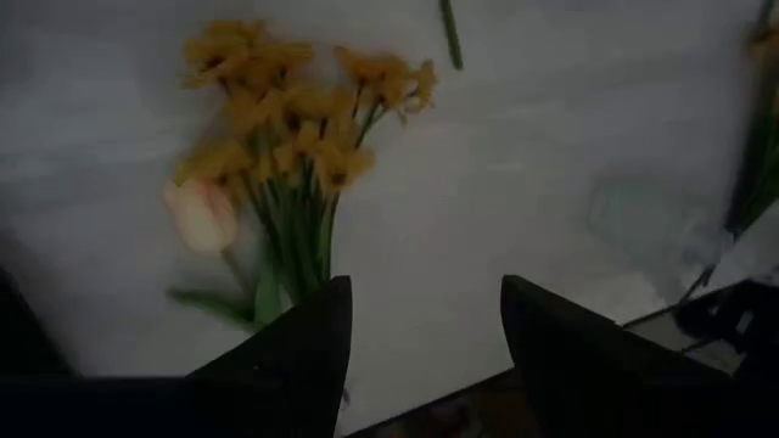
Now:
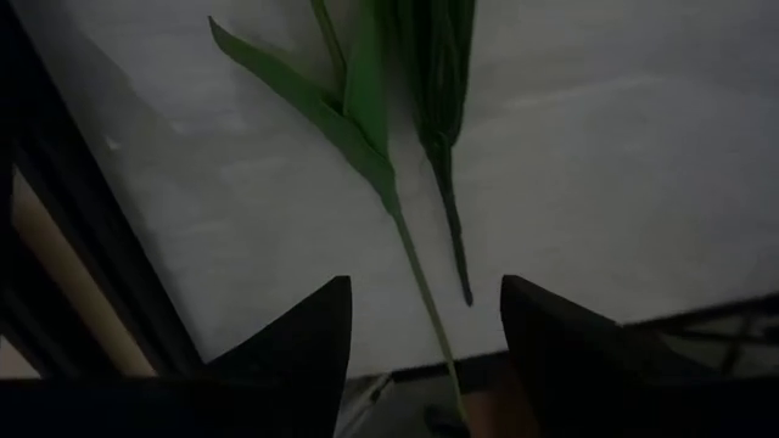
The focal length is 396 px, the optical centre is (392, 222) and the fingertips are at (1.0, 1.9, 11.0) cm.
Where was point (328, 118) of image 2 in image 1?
[242, 323]
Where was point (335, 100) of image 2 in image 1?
[246, 312]
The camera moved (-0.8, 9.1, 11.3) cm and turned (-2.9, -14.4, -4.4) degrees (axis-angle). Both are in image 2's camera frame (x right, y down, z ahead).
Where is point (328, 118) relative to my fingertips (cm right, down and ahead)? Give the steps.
Match in image 1: (242, 323)
Lens distortion: small
Without the rotation = (242, 323) rotated by (2.9, 14.4, 4.4) degrees = (343, 289)
Parallax in y = 289 − 118 = 171 px
Pixels from centre = 289 − 222 = 67 px
Depth = (focal length × move down − pixels from centre × move ahead) ÷ parallax = (396 × 9.1 − 67 × 11.3) ÷ 171 = (3603.6 − 757.1) ÷ 171 = 2846.5 ÷ 171 = 16.6 cm
Right of the camera = (x − centre x) × depth ÷ focal length = (328 − 392) × 16.6 ÷ 396 = -2.7 cm
Down from the camera = (y − centre y) × depth ÷ focal length = (118 − 222) × 16.6 ÷ 396 = -4.4 cm
From the fingertips = (right, down, depth) − fingertips = (-2.7, -4.4, 16.6) − (1.0, 1.9, 11.0) = (-3.7, -6.3, 5.6) cm
Would closing now pinch that exact spot? no
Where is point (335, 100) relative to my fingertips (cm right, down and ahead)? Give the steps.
Match in image 1: (246, 312)
Lens distortion: small
Without the rotation = (246, 312) rotated by (2.9, 14.4, 4.4) degrees = (347, 279)
Parallax in y = 279 − 100 = 179 px
Pixels from centre = 279 − 222 = 57 px
Depth = (focal length × move down − pixels from centre × move ahead) ÷ parallax = (396 × 9.1 − 57 × 11.3) ÷ 179 = (3603.6 − 644.1) ÷ 179 = 2959.5 ÷ 179 = 16.5 cm
Right of the camera = (x − centre x) × depth ÷ focal length = (335 − 392) × 16.5 ÷ 396 = -2.4 cm
Down from the camera = (y − centre y) × depth ÷ focal length = (100 − 222) × 16.5 ÷ 396 = -5.1 cm
From the fingertips = (right, down, depth) − fingertips = (-2.4, -5.1, 16.5) − (1.0, 1.9, 11.0) = (-3.4, -7.0, 5.5) cm
Would closing now pinch that exact spot? no
